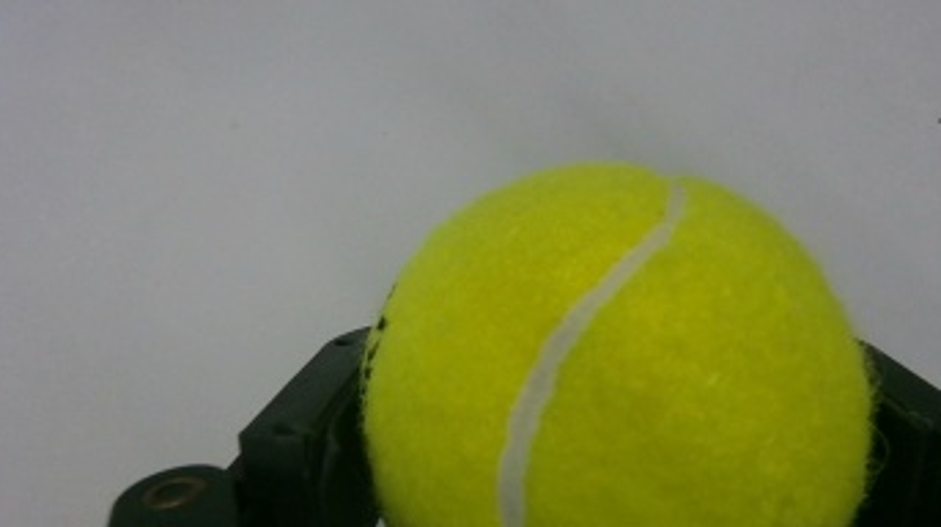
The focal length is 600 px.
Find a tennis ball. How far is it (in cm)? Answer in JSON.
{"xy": [618, 391], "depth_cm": 5.7}
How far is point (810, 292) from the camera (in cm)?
6.7
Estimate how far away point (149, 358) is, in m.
0.172
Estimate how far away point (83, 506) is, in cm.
16.4
